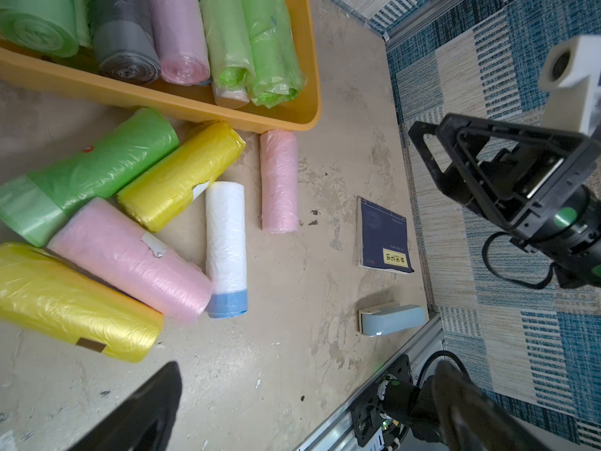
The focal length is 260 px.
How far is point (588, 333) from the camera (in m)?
0.506
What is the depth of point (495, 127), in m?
0.192
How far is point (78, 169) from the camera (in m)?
0.212
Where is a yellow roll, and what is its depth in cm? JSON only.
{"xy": [21, 286], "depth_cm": 18.1}
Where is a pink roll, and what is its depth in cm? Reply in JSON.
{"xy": [103, 242], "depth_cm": 20.9}
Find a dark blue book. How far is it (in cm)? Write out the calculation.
Position in the image: (381, 225)
Endpoints: (384, 269), (387, 209)
Apparent span = √((387 − 384)² + (269 − 209)²) = 60 px
Actual span ≈ 12.8 cm
Distance = focal length × actual span ÷ apparent span = 260 × 12.8 ÷ 60 = 55.5 cm
